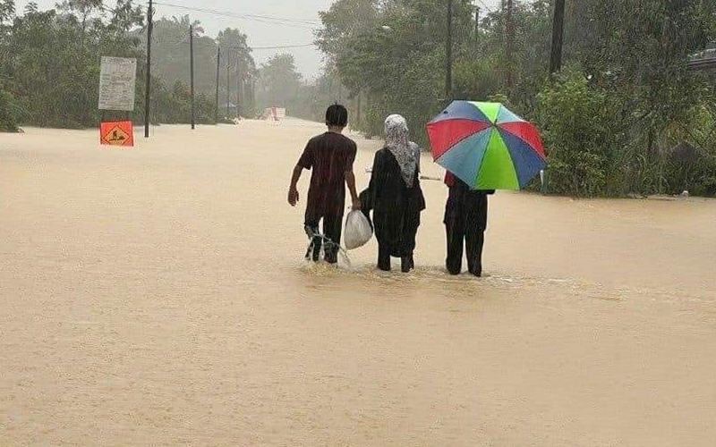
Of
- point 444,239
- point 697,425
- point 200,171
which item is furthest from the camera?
point 200,171

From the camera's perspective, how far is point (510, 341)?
7.22 meters

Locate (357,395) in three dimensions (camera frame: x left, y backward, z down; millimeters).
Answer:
(2, -5562, 937)

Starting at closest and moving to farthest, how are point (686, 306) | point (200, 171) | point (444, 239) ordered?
point (686, 306) < point (444, 239) < point (200, 171)

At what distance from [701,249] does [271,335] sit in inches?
328

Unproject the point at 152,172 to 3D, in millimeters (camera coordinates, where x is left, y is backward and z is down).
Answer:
(4786, -23828, -1199)

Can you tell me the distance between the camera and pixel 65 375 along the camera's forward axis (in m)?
5.65

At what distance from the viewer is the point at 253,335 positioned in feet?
22.9

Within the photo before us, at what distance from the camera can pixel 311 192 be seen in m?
9.33

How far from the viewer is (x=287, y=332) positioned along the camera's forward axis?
7152mm

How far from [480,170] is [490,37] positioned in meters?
41.6

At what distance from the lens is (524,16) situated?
46969mm

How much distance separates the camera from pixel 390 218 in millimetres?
9492

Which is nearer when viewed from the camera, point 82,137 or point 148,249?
point 148,249

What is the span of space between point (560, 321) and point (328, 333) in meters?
2.05

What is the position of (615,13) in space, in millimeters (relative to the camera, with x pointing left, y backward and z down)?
(-5583, -22188, -4554)

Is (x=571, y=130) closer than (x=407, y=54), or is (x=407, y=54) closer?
(x=571, y=130)

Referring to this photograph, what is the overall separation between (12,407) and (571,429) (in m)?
2.77

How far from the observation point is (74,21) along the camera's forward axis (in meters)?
71.0

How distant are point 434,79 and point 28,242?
32.1 meters

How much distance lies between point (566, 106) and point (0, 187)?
432 inches

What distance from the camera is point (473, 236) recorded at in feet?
31.9

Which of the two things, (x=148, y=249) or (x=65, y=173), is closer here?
(x=148, y=249)
